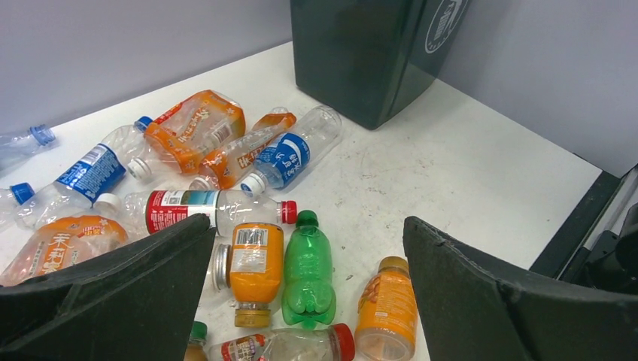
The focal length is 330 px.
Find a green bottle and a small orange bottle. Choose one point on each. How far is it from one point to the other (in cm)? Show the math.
Green bottle: pixel (308, 300), depth ≈ 34.5 cm
Small orange bottle: pixel (247, 261), depth ≈ 36.7 cm
Offset in the image plane ≈ 7.9 cm
Depth offset = 36.7 - 34.5 = 2.2 cm
Straight-line distance = √(offset in the image plane² + depth offset²) = √(7.9² + 2.2²) = 8.2 cm
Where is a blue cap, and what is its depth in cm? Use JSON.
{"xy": [22, 192], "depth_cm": 44.6}
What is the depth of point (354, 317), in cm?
39.8
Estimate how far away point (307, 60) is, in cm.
61.3
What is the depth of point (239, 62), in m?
0.744
